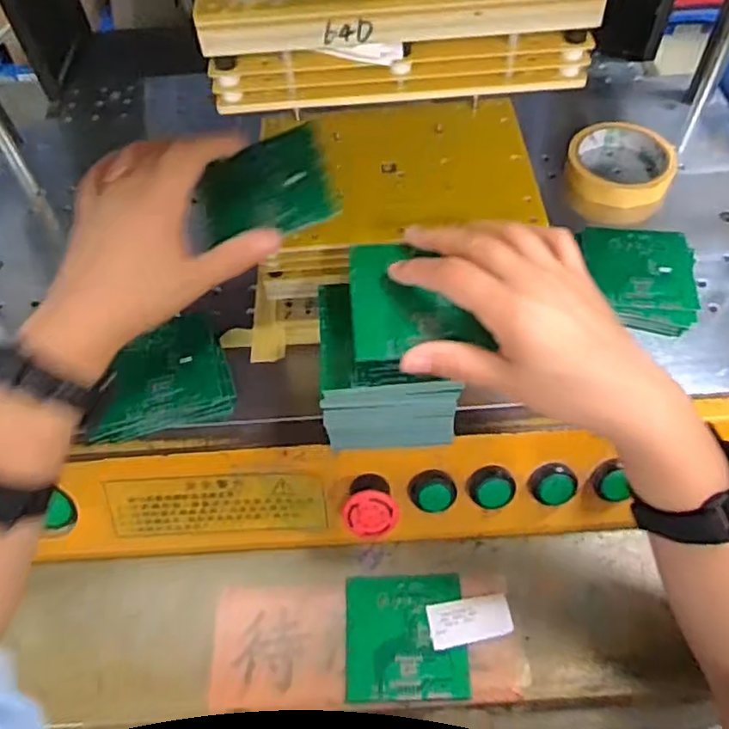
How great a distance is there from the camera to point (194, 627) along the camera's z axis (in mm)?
449

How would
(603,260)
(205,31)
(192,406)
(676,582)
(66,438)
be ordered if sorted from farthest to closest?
(603,260) → (192,406) → (676,582) → (66,438) → (205,31)

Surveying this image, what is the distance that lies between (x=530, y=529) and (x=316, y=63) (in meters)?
0.344

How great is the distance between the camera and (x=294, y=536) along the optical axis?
1.557 ft

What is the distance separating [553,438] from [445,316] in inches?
6.01

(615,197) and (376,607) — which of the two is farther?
(615,197)

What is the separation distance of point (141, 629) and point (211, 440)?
0.461 feet

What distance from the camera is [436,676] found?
425mm

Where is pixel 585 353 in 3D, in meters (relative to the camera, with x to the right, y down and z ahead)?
(0.110, -0.005, 0.318)

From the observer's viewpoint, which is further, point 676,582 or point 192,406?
point 192,406

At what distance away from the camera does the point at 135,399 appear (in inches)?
17.63

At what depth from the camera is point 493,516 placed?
1.527 feet

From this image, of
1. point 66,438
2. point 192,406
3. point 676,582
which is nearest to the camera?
point 66,438

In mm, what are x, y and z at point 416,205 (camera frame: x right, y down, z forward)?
(37, -111, 448)

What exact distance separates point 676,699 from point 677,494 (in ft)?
0.562

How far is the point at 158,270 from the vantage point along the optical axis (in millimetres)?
354

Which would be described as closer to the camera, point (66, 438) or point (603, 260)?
point (66, 438)

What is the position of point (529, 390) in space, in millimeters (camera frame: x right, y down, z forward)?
(85, 13, 327)

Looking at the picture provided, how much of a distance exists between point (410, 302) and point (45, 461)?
21.3cm

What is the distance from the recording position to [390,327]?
359 millimetres

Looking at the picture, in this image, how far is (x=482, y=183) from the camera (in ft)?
1.482

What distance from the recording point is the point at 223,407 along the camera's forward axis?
0.454 meters

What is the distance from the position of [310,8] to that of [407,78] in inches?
2.48
